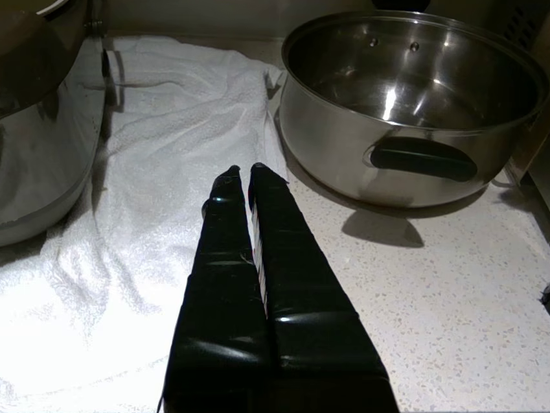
- need width of the shiny steel pan near (411, 98)
A: 18.8 cm B: 9.5 cm
- A
- What's the camera's distance to the white towel near (165, 156)?
A: 76.6 cm B: 41.4 cm
- B
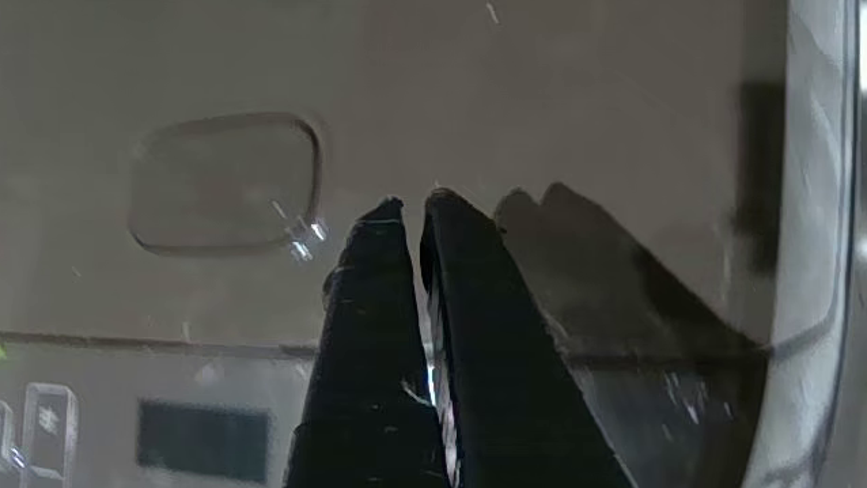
- need width of the oval release button near (224, 180)
A: 0.7 cm B: 1.6 cm C: 3.4 cm
- C
- What's the camera's distance to the oval release button near (224, 180)?
A: 30.0 cm B: 20.8 cm C: 43.3 cm
- B
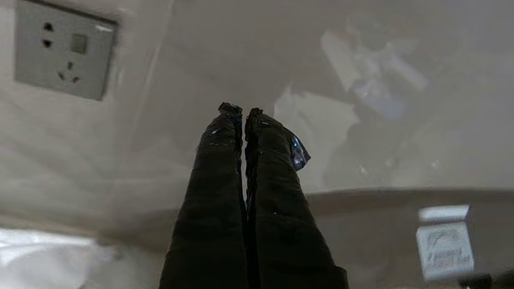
- need width of the wall socket near (65, 48)
A: 9.4 cm B: 15.9 cm
- A
- What's the camera's distance to the wall socket near (65, 48)?
A: 70.7 cm B: 229.1 cm C: 39.3 cm D: 127.3 cm
- C
